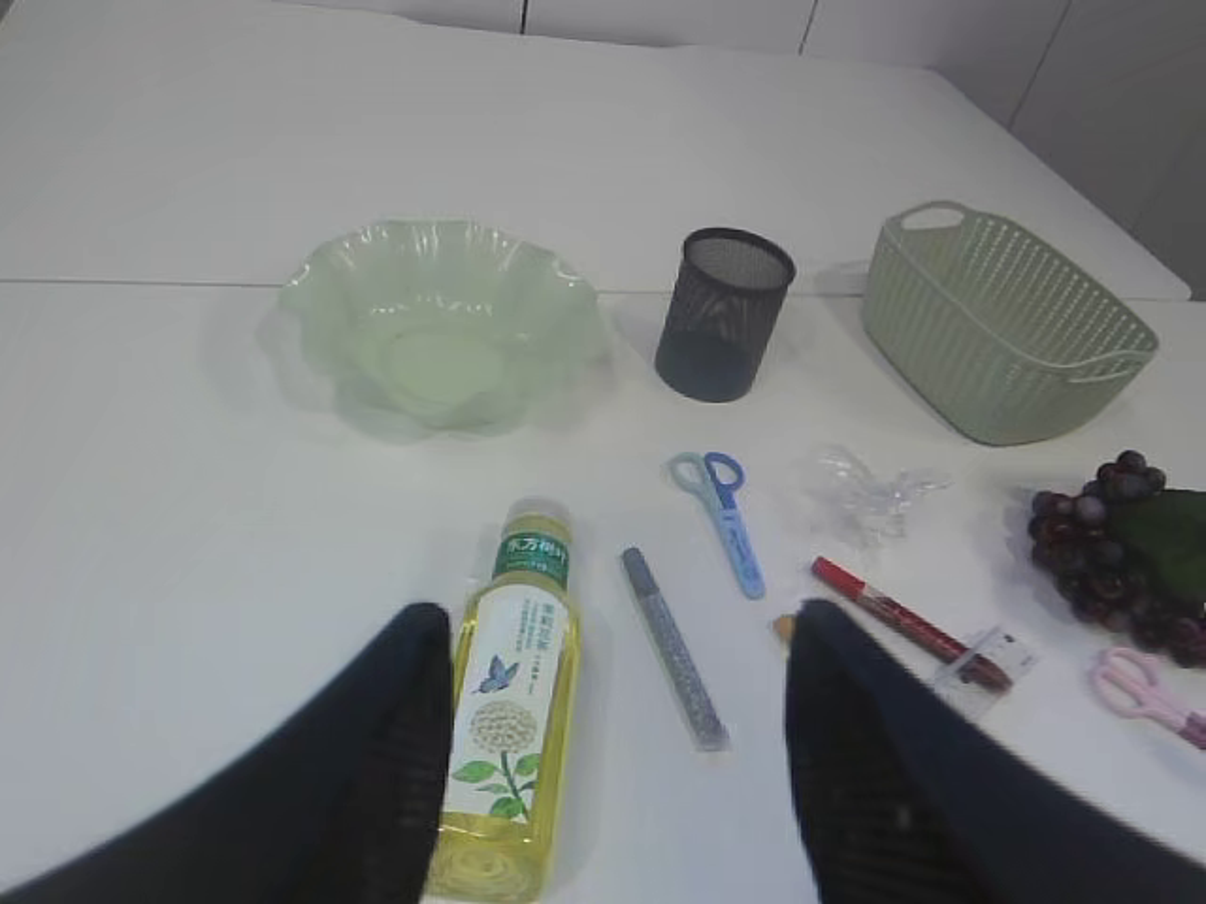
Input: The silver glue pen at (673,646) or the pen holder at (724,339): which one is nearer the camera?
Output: the silver glue pen
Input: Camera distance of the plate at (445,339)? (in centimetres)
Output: 68.9 cm
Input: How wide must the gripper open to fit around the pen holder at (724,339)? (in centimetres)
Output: 7.6 cm
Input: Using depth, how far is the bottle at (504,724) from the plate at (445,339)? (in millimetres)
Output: 351 mm
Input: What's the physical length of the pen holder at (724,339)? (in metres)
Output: 0.130 m
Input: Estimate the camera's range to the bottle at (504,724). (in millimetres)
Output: 404 mm
